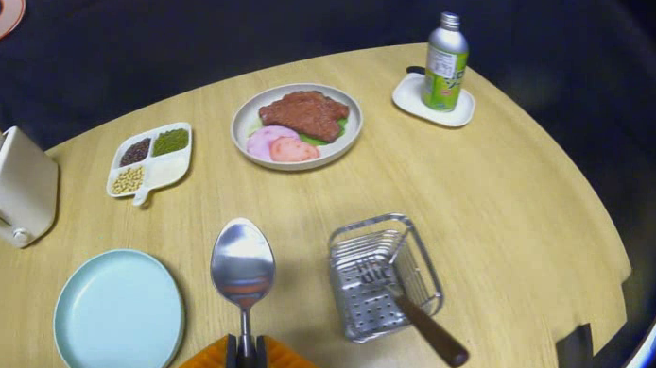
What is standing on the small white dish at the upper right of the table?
A metal bottle
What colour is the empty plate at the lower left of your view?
Pale blue-green
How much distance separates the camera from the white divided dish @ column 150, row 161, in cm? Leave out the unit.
47.0
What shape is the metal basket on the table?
The basket is roughly rectangular.
